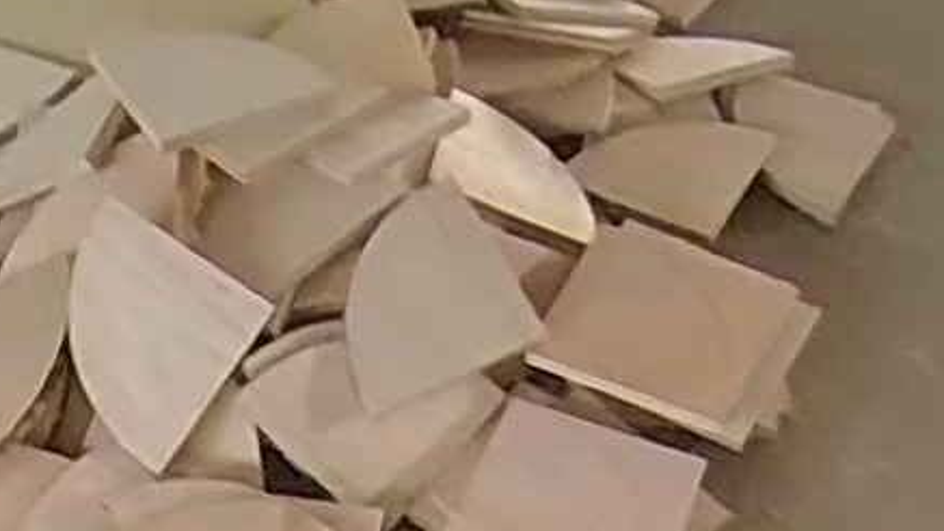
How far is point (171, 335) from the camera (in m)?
0.68
